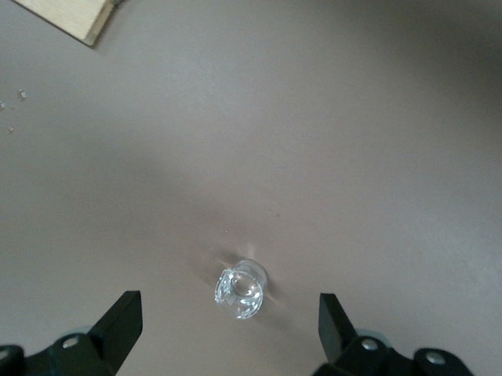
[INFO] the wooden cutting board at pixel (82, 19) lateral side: Left
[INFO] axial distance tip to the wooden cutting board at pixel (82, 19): 24 cm
